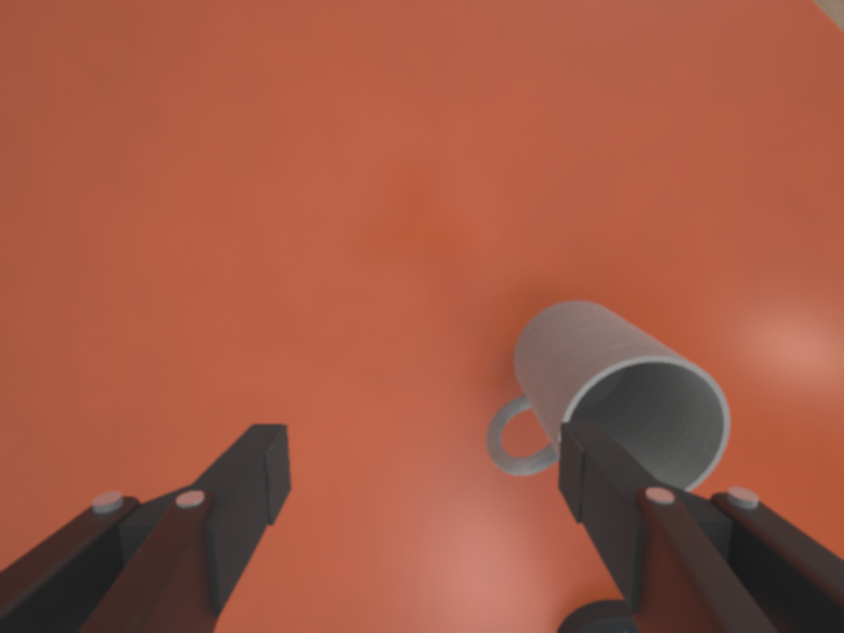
Question: Should the end effector go left or right so it's aligned with the mug?
Answer: right

Question: Point 553,632 — how much sideways and how much up or down to line up? Give it in cm. Leave out the unit. Positive means right and up.
Answer: [11.2, -28.2]

Question: left or right of the gripper, point 813,445?
Answer: right

Question: If the gripper moves 50 cm in the direction it points, is it still short of point 553,632, or not?
Answer: No.

Question: Relative to the TCP, is point 473,350 off to the right?
Answer: Yes.

Question: how far do the fingers have to go forward to get to the mug
Give it in cm. Leave out the unit.
Answer: 19.1

